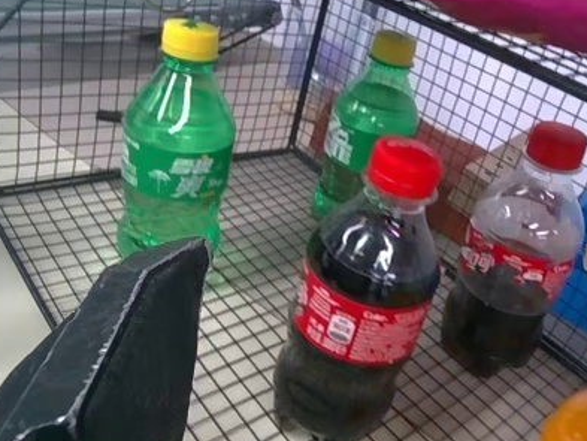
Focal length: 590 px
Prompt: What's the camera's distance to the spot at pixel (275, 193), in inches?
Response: 18.9 in

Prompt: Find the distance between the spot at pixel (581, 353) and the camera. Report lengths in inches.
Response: 14.7 in

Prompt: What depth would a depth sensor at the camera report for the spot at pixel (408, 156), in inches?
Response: 9.2 in

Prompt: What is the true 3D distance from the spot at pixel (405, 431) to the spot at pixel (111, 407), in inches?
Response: 10.6 in

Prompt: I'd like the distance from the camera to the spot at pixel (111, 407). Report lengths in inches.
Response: 2.6 in

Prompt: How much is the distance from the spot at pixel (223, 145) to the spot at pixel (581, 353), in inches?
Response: 10.4 in

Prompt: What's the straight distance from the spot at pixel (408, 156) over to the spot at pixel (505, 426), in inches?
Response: 7.1 in

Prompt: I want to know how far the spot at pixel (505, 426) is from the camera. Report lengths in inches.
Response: 12.7 in

